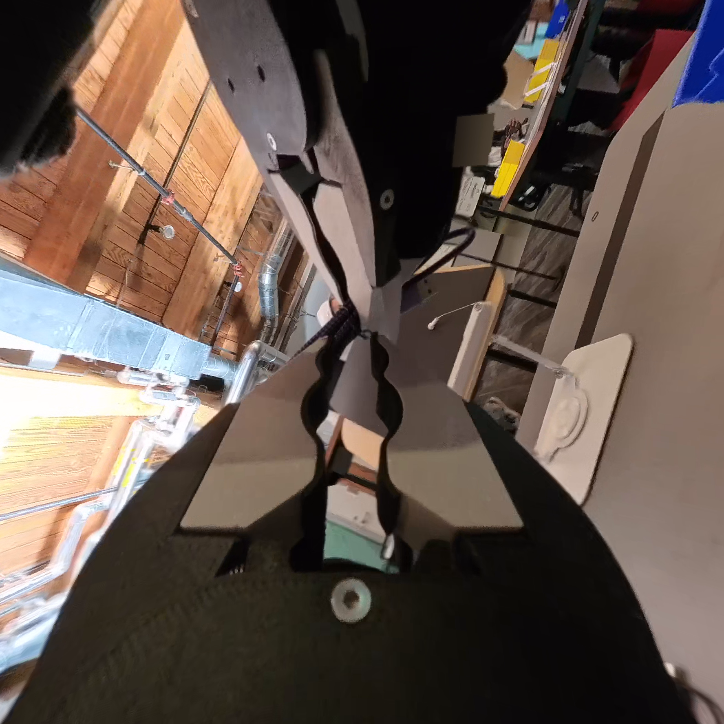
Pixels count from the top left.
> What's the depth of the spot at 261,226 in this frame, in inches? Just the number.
172.1
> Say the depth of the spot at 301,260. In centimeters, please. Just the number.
465.6
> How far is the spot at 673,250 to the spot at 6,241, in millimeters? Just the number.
3023
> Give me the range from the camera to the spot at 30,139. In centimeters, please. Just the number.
7.6
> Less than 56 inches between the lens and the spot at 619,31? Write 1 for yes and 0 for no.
0
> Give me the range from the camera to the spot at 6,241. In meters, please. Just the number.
1.959
